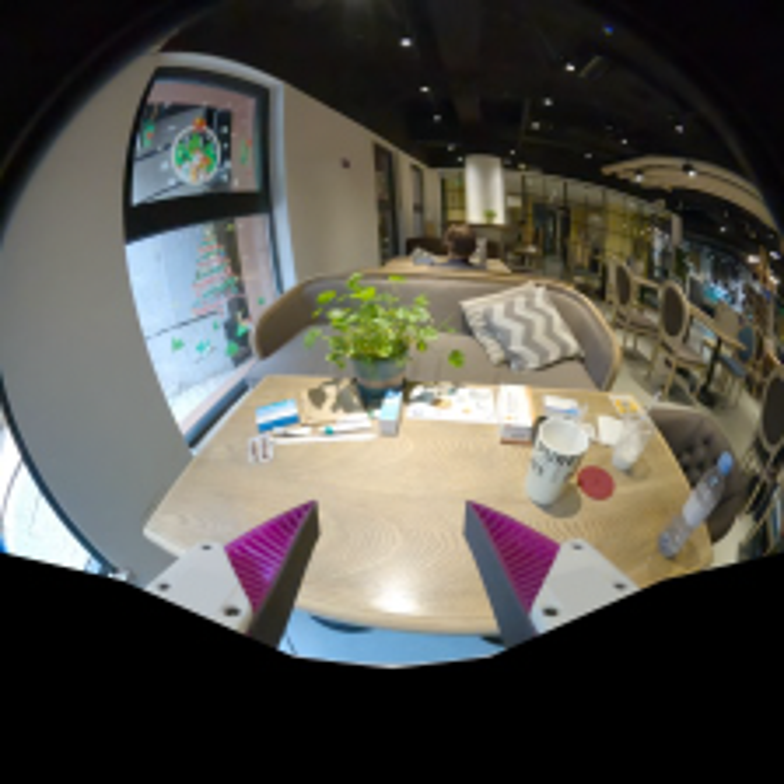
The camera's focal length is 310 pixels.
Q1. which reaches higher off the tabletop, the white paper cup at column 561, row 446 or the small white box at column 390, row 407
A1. white paper cup

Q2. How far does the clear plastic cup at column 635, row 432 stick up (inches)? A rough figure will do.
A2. 4

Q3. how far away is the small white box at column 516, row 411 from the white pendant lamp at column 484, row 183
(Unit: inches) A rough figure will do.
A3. 199

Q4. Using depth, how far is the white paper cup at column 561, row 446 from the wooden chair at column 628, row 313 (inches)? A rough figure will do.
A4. 110

